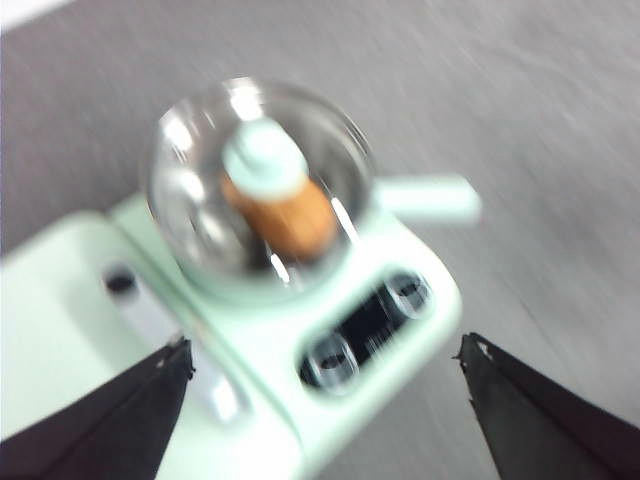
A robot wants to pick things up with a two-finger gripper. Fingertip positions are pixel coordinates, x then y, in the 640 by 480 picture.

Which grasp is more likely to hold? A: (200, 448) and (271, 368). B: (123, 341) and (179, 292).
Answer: B

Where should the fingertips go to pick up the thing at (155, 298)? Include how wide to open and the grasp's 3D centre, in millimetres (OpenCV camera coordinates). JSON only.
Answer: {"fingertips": [[151, 364], [205, 322]], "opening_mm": 43, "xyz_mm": [-99, 68, 304]}

